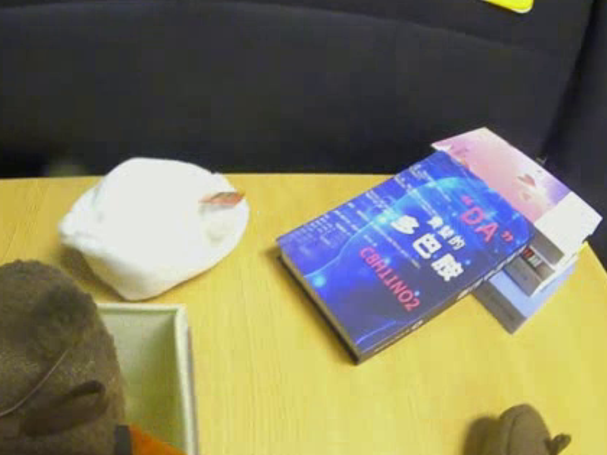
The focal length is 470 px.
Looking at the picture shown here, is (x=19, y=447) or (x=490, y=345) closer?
(x=19, y=447)

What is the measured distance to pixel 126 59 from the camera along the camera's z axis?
54.2 centimetres

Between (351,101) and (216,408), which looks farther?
(351,101)

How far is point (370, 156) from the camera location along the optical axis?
0.802 m

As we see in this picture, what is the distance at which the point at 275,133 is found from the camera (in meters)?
0.703

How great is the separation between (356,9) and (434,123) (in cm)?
28.3

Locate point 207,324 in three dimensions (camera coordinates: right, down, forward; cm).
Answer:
(-9.0, 10.8, 44.8)

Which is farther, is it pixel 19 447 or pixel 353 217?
pixel 353 217

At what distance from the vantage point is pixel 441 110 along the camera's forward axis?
792 millimetres

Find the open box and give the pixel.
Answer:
[168,353]

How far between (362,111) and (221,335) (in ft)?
1.528

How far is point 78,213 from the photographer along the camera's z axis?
1.312ft

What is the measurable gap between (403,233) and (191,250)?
0.232 metres

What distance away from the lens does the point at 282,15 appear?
0.573 metres

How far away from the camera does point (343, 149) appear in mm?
769

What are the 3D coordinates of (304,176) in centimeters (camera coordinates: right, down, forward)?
(0.3, -8.0, 67.0)

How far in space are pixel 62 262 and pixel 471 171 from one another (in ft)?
1.697

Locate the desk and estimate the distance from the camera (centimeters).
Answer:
(327, 396), 41.9 centimeters

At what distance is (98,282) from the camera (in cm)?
45.1
